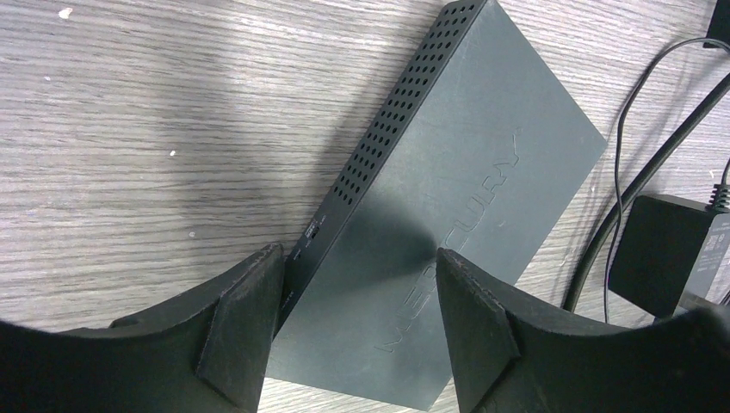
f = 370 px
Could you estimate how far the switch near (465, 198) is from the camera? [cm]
15 cm.
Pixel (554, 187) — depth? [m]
0.17 m.
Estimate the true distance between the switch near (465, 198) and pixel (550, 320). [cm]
8 cm.
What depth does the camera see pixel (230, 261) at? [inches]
6 in.
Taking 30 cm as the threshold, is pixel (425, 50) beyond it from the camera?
No.
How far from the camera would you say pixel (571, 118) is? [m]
0.16 m.
